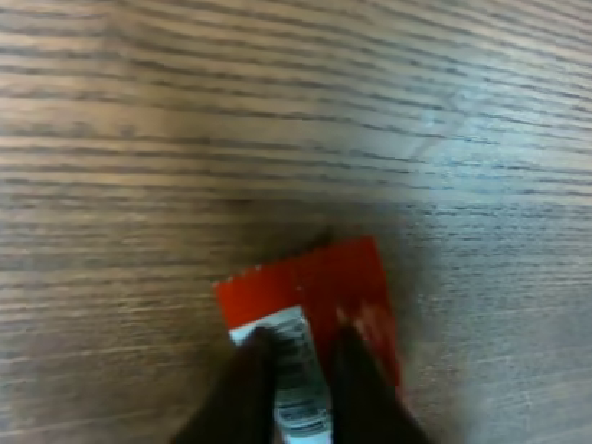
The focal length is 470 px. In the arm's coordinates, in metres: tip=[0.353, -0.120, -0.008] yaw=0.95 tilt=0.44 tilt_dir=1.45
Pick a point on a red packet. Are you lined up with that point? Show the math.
Red packet: pixel (317, 291)
Spot straight below the gripper: (299, 350)
Error right in the picture ≈ 0.003 m
Error up in the picture ≈ 0.013 m
Picture right, in the arm's axes = (cos(yaw), sin(yaw)) = (cos(0.95), sin(0.95)) = (0.582, 0.813)
Picture up, in the arm's axes = (-sin(yaw), cos(yaw)) = (-0.813, 0.582)
Move = error right * picture right + error up * picture up = 0.003 * (0.582, 0.813) + 0.013 * (-0.813, 0.582) = (-0.009, 0.010) m
Target = tip + move = (0.353, -0.120) + (-0.009, 0.010) = (0.344, -0.110) m
Length of the move = sqrt((-0.009)^2 + 0.010^2) = 0.013 m
Lined up (within 0.02 m)? 0.013 < 0.02, so yes
